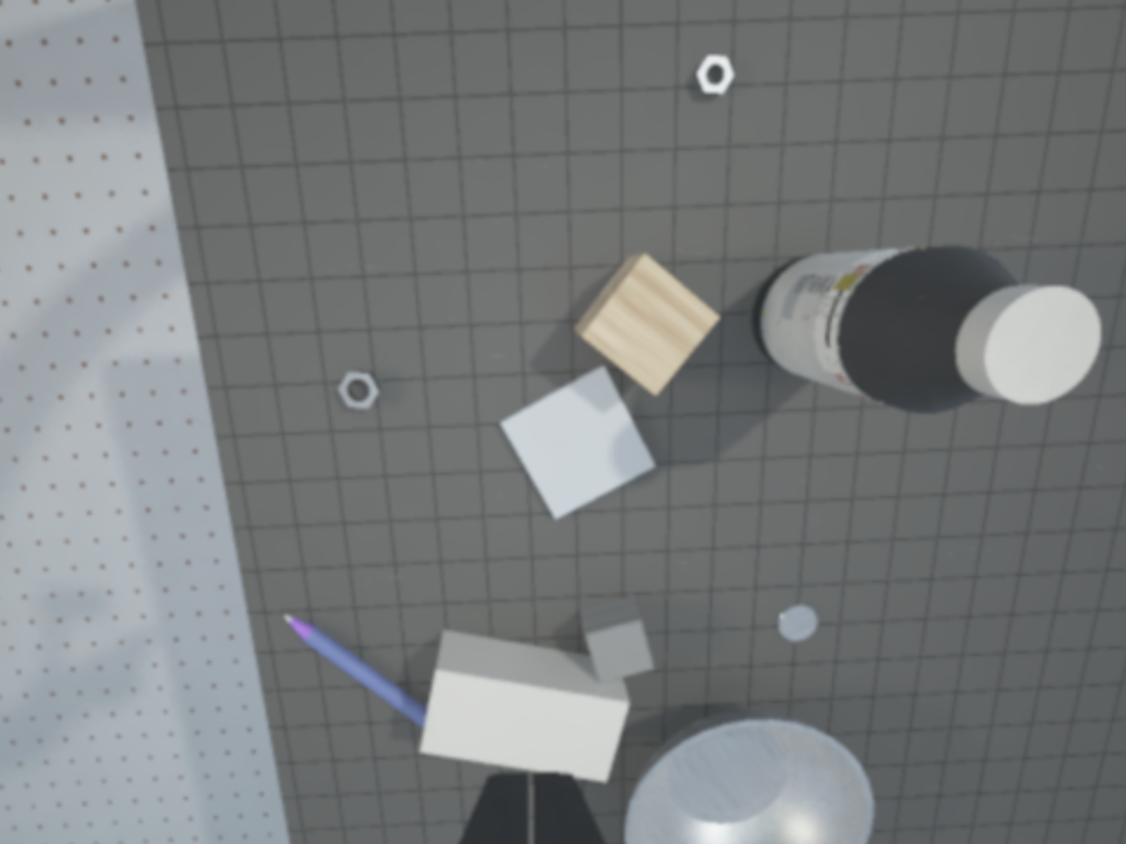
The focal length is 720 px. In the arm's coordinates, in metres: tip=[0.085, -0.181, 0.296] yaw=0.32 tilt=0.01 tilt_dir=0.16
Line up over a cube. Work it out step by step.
Cube: pixel (617, 640)
Going straight down, the gripper lands at: (518, 451)
Gap right in the picture ≈ 0.047 m
Gap up in the picture ≈ -0.090 m
Picture right, in the arm's axes = (cos(yaw), sin(yaw)) = (cos(0.32), sin(0.32)) = (0.949, 0.315)
Picture up, in the arm's axes = (-sin(yaw), cos(yaw)) = (-0.315, 0.949)
Move = gap right · picture right + gap up · picture up = 0.047 · (0.949, 0.315) + (-0.090) · (-0.315, 0.949) = (0.073, -0.071) m
Target = tip + move = (0.085, -0.181) + (0.073, -0.071) = (0.158, -0.252) m
Length of the move = √(0.073² + (-0.071)²) = 0.102 m
Lined up before moving (within 0.02 m)? 0.102 ≥ 0.02, so no
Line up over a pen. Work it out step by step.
Pen: pixel (360, 671)
Going straight down, the gripper lands at: (518, 451)
Gap right in the picture ≈ -0.086 m
Gap up in the picture ≈ -0.116 m
Picture right, in the arm's axes = (cos(yaw), sin(yaw)) = (cos(0.32), sin(0.32)) = (0.949, 0.315)
Picture up, in the arm's axes = (-sin(yaw), cos(yaw)) = (-0.315, 0.949)
Move = gap right · picture right + gap up · picture up = -0.086 · (0.949, 0.315) + (-0.116) · (-0.315, 0.949) = (-0.045, -0.137) m
Target = tip + move = (0.085, -0.181) + (-0.045, -0.137) = (0.040, -0.318) m
Length of the move = √((-0.045)² + (-0.137)²) = 0.144 m
Lined up before moving (within 0.02 m)? 0.144 ≥ 0.02, so no
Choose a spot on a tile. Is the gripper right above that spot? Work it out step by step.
Tile: pixel (579, 443)
Going straight down, the gripper lands at: (518, 451)
Gap right in the picture ≈ 0.030 m
Gap up in the picture ≈ 0.005 m
Picture right, in the arm's axes = (cos(yaw), sin(yaw)) = (cos(0.32), sin(0.32)) = (0.949, 0.315)
Picture up, in the arm's axes = (-sin(yaw), cos(yaw)) = (-0.315, 0.949)
Move = gap right · picture right + gap up · picture up = 0.030 · (0.949, 0.315) + 0.005 · (-0.315, 0.949) = (0.027, 0.014) m
Target = tip + move = (0.085, -0.181) + (0.027, 0.014) = (0.112, -0.167) m
Length of the move = √(0.027² + 0.014²) = 0.030 m
Lined up (within 0.02 m)? 0.030 ≥ 0.02, so no
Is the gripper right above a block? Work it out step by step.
Block: pixel (645, 323)
Going straight down, the gripper lands at: (518, 451)
Gap right in the picture ≈ 0.053 m
Gap up in the picture ≈ 0.062 m
Picture right, in the arm's axes = (cos(yaw), sin(yaw)) = (cos(0.32), sin(0.32)) = (0.949, 0.315)
Picture up, in the arm's axes = (-sin(yaw), cos(yaw)) = (-0.315, 0.949)
Move = gap right · picture right + gap up · picture up = 0.053 · (0.949, 0.315) + 0.062 · (-0.315, 0.949) = (0.031, 0.076) m
Target = tip + move = (0.085, -0.181) + (0.031, 0.076) = (0.116, -0.105) m
Length of the move = √(0.031² + 0.076²) = 0.082 m
Lined up (within 0.02 m)? 0.082 ≥ 0.02, so no
